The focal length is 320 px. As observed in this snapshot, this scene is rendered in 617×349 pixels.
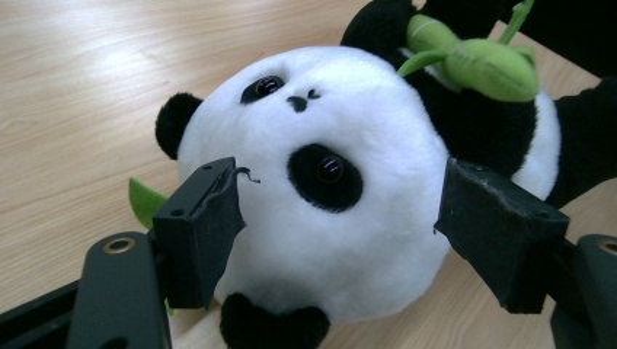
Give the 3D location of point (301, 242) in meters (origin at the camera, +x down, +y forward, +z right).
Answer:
(0.024, 0.112, -0.002)

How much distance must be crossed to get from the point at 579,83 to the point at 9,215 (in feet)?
1.925

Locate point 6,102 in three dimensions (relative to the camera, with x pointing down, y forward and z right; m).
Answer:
(-0.049, 0.213, -0.204)

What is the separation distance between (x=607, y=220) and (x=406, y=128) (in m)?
0.271

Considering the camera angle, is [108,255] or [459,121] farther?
[459,121]

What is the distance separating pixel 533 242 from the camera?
64 mm

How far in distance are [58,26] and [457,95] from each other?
0.323 metres

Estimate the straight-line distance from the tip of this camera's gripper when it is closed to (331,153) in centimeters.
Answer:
1.0

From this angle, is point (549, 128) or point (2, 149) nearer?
point (549, 128)

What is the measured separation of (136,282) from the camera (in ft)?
0.182

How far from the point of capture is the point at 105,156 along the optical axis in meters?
0.203

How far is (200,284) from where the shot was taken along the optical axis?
7.0 cm

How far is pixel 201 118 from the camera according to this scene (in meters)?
0.144

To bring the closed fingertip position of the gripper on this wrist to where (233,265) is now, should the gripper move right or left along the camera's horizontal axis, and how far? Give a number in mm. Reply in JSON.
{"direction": "left", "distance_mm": 39}

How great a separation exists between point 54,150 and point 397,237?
0.704 ft

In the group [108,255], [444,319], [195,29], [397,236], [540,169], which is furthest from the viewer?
[195,29]

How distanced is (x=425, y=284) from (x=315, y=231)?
0.050 metres

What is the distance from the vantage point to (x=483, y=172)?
8.5 centimetres

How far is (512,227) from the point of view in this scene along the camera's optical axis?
0.223ft

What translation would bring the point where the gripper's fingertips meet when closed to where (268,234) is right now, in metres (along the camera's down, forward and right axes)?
(0.020, 0.002, -0.024)

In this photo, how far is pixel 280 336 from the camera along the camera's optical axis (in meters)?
0.116

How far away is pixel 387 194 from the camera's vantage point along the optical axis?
0.111 meters

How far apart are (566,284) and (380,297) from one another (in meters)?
0.067

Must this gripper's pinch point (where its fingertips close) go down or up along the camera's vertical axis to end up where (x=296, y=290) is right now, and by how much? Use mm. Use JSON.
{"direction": "down", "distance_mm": 41}

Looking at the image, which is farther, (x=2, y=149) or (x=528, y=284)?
(x=2, y=149)

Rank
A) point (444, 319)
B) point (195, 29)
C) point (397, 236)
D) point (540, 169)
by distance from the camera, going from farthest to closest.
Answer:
point (195, 29) → point (444, 319) → point (540, 169) → point (397, 236)

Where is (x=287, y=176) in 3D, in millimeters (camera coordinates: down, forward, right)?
(1, 113, -8)
